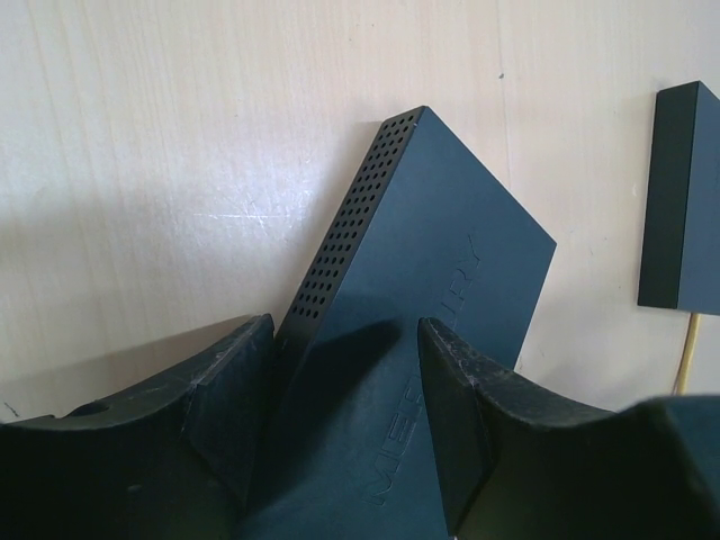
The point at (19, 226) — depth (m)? About 0.110 metres from the camera.
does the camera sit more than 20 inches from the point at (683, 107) nope
